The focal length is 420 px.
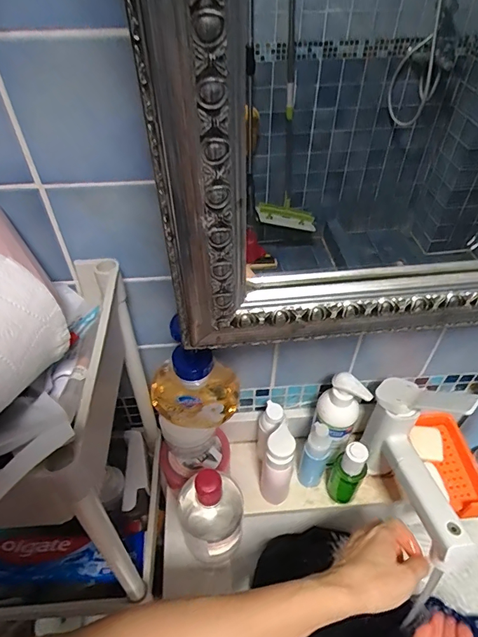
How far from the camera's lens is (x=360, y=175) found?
2.163 m

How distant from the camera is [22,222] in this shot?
1.124ft

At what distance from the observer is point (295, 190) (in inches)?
82.48

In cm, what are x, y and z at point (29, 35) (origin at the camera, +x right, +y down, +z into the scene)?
(-12.7, -17.2, 25.4)

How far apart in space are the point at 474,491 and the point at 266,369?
1.024ft

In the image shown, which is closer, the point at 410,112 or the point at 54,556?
the point at 54,556

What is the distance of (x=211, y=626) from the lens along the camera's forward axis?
0.334 meters

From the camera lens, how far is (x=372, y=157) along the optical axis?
2.110m

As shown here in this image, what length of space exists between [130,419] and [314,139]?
179.1 cm

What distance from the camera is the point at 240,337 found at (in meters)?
0.249

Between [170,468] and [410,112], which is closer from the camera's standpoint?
[170,468]

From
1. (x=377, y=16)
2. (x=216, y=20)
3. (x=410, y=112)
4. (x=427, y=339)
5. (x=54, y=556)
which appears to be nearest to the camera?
(x=216, y=20)

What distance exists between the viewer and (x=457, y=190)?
2.033m

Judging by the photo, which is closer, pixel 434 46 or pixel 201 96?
pixel 201 96

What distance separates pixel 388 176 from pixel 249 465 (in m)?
2.019

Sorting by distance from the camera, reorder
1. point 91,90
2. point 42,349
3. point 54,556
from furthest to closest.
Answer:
point 54,556
point 91,90
point 42,349

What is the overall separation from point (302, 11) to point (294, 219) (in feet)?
2.831

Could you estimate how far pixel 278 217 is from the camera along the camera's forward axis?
6.939 feet

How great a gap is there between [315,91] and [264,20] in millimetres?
349

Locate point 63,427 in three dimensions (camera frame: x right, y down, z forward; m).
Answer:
(-0.092, 0.057, 0.219)

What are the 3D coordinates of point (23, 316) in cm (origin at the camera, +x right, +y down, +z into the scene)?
(-11.1, -0.1, 21.5)

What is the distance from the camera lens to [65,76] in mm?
268

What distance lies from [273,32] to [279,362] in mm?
1710
